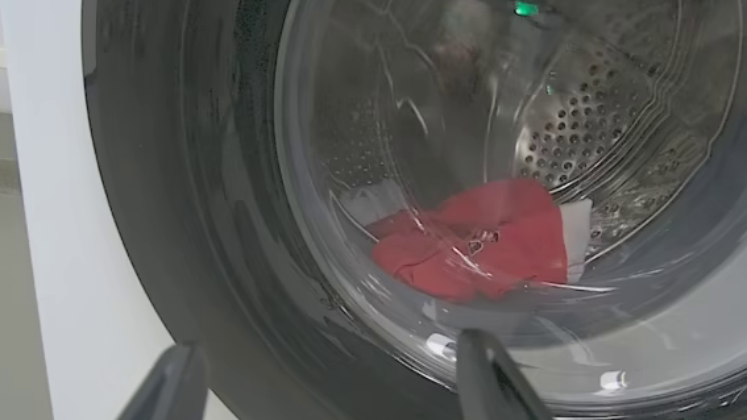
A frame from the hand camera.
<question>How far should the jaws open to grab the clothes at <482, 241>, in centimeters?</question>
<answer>6.7 cm</answer>
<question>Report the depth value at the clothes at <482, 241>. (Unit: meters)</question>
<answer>0.425 m</answer>
